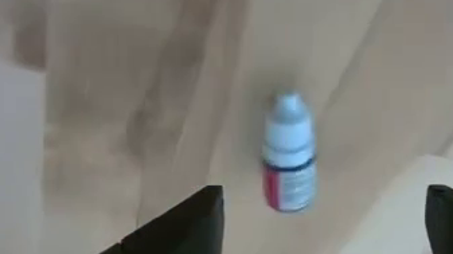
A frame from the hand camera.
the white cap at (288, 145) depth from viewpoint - 0.140 m.
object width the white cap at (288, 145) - 0.015 m.
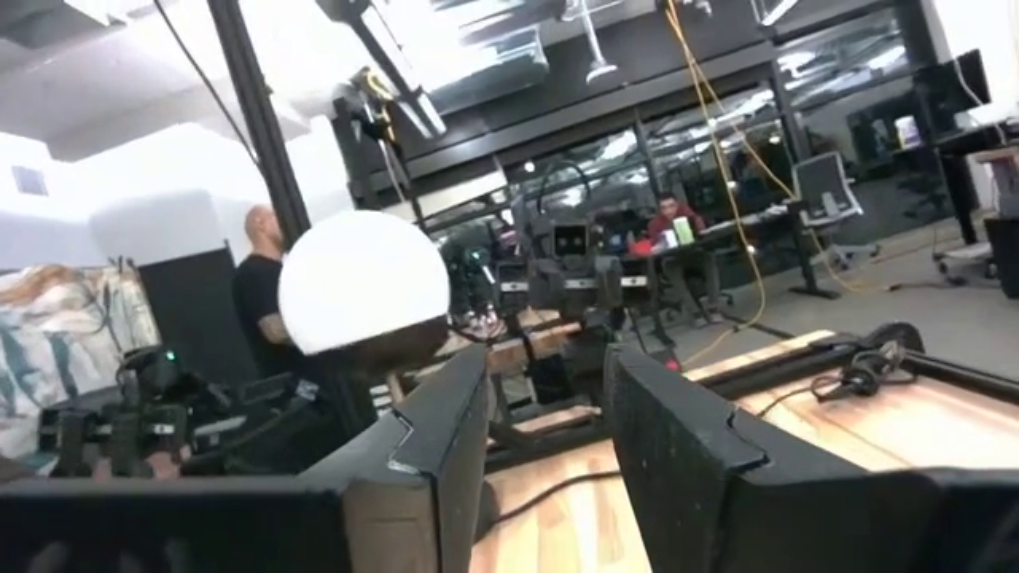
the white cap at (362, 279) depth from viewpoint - 0.569 m.
